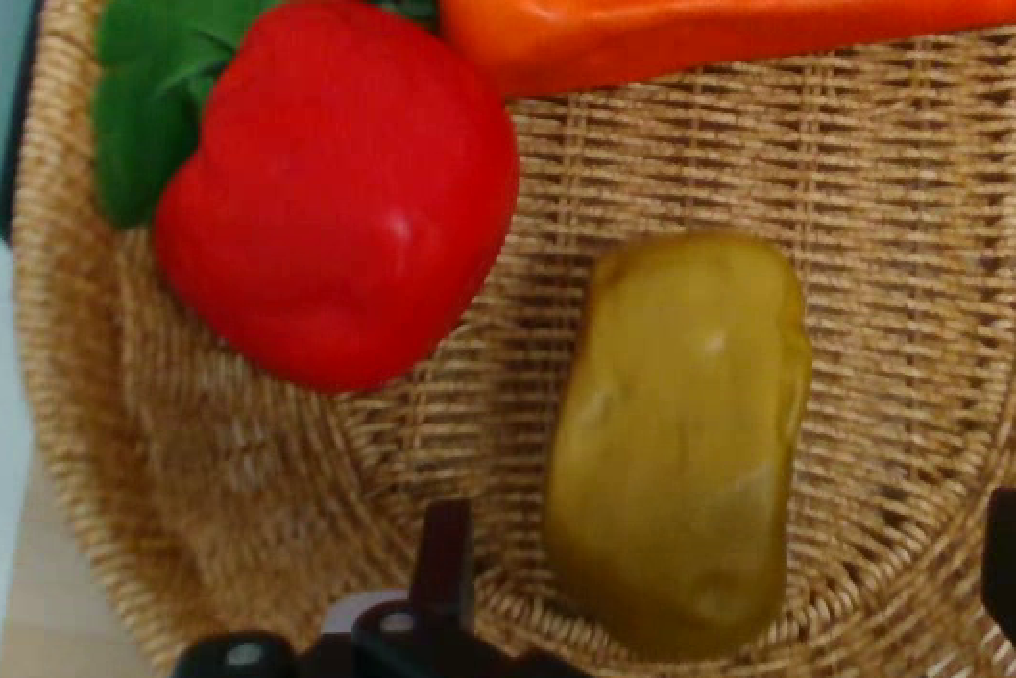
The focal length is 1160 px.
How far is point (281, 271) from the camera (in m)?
0.23
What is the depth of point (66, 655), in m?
0.28
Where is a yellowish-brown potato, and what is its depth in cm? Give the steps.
Position in the image: (684, 440)
Endpoints: (649, 660), (704, 233)
Apparent size = √((704 − 649)² + (660 − 233)²) = 431 px
Real size ≈ 9.2 cm
Distance from the camera = focal length × real size / apparent size = 1160 × 9.2 / 431 = 24.8 cm
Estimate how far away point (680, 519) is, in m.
0.23
